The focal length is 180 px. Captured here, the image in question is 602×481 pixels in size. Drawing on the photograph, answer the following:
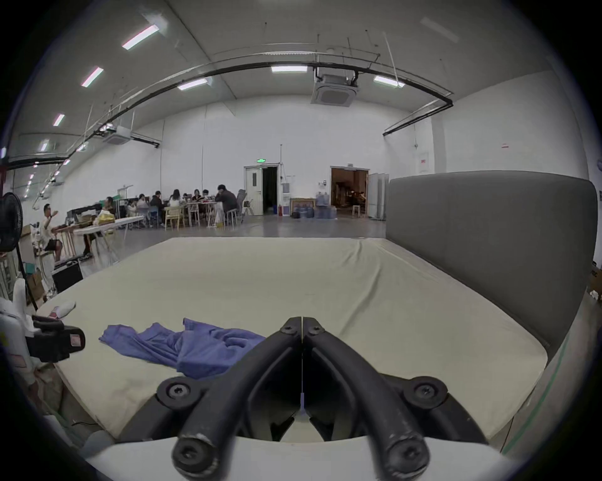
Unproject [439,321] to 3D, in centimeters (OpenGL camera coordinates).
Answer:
(43.0, -25.0, -40.7)

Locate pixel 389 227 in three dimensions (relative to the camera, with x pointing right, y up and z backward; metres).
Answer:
(0.726, 0.109, -1.353)

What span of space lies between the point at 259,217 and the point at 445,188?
6.564m

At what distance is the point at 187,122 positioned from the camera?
5.963m

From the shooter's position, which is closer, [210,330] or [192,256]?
[210,330]

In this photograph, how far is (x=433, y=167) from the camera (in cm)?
573.5

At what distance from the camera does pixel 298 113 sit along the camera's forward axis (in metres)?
6.213

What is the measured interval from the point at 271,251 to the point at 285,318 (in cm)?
65.0

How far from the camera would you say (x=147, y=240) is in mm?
3358

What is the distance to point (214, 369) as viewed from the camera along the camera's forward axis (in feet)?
0.844

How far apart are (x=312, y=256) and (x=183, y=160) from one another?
8499 mm

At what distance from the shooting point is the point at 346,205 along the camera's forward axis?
8.080m

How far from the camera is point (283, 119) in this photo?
20.550 ft

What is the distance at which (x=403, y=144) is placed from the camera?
660.2 cm

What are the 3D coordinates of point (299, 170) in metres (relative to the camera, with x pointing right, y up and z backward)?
(-0.073, 2.849, -6.846)

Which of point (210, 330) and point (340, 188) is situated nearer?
point (210, 330)

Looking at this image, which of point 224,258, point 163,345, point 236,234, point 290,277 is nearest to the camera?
point 163,345

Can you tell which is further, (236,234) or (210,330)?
(236,234)

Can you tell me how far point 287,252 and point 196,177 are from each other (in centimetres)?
772.8

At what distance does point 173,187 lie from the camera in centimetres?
666.2

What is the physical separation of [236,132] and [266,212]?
377.9 centimetres

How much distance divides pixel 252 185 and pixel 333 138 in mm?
3912

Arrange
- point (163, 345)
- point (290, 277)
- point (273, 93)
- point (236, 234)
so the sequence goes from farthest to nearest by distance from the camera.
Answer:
point (273, 93)
point (236, 234)
point (290, 277)
point (163, 345)
